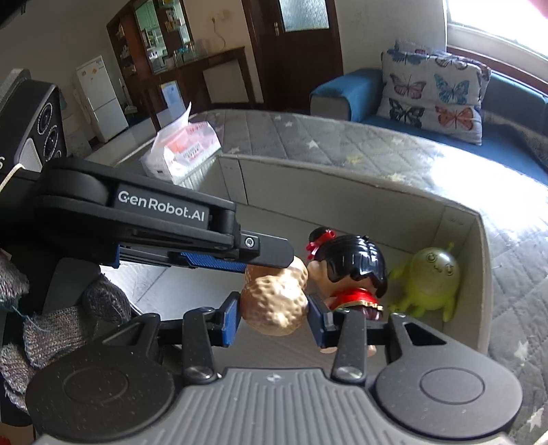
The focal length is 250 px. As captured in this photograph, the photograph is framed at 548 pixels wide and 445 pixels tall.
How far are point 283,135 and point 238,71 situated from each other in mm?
2221

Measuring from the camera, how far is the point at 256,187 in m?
0.278

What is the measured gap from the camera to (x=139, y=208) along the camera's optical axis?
76mm

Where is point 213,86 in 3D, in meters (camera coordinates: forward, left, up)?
(2.421, 0.671, 1.676)

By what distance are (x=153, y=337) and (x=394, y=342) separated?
79 millimetres

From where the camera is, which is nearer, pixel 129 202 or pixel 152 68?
pixel 129 202

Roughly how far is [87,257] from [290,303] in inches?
3.94

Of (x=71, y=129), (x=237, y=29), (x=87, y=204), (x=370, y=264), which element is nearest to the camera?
(x=87, y=204)

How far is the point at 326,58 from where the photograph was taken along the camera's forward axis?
1.700 m

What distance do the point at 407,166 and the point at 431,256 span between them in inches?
8.37

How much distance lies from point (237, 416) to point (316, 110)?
1.272 metres

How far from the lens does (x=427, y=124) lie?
1.046m

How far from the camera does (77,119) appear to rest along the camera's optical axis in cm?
280.6

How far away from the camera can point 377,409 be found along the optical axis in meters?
0.041

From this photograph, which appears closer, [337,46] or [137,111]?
[337,46]

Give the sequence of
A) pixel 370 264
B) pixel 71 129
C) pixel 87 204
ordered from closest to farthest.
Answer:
pixel 87 204
pixel 370 264
pixel 71 129

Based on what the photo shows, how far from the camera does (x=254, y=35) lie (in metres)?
1.740

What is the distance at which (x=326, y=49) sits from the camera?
1643 millimetres

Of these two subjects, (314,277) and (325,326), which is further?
(314,277)

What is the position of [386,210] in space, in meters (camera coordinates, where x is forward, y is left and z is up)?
(0.210, -0.100, 0.024)

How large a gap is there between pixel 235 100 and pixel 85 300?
9.091ft

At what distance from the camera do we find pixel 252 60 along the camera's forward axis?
6.408ft

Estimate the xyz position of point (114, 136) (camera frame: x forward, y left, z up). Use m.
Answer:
(3.230, 2.521, 1.600)
